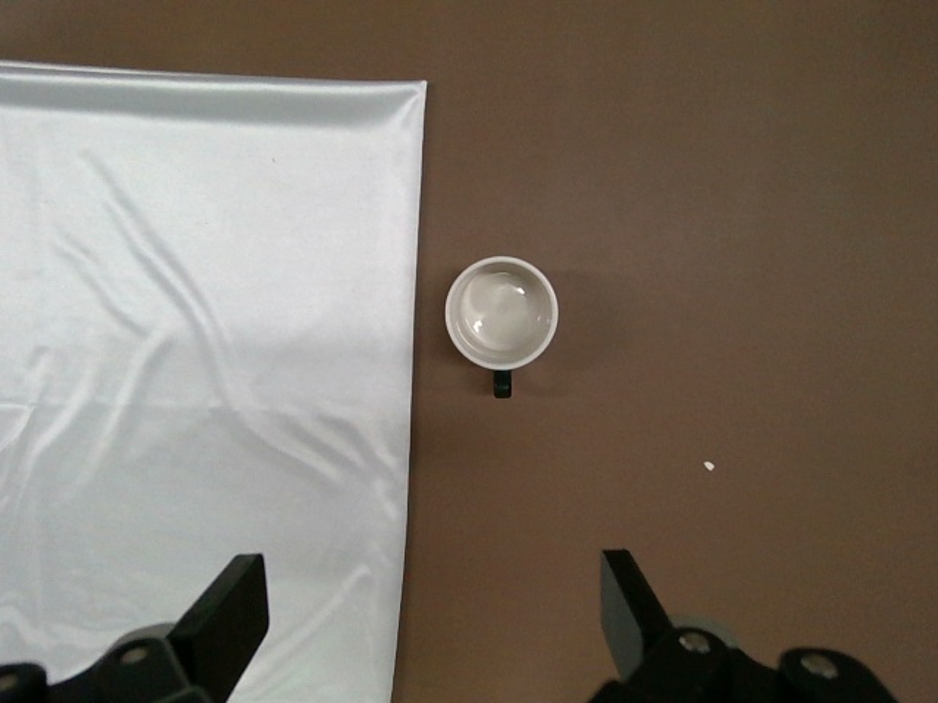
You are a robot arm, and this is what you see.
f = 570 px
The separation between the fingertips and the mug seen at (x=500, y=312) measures 0.41 m.
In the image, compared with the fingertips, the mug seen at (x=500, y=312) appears higher.
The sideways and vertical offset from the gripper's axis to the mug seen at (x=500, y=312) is 0.04 m right and 0.05 m up.
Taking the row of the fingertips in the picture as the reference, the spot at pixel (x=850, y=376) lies above it.
